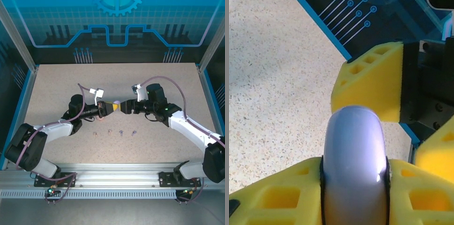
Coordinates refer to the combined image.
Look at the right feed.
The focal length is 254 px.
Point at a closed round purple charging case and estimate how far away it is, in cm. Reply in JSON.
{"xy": [356, 162], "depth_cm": 7.1}
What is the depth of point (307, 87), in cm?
46.9
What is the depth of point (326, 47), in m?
0.63
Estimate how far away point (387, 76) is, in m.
0.16
